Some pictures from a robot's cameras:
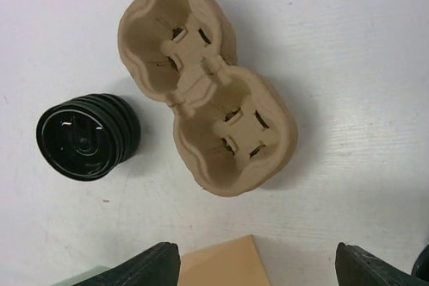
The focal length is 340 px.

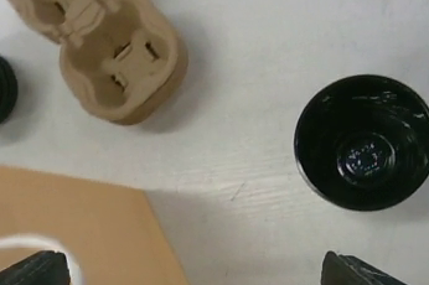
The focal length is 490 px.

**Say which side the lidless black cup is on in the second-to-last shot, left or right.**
left

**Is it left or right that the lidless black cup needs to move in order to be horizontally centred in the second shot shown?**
left

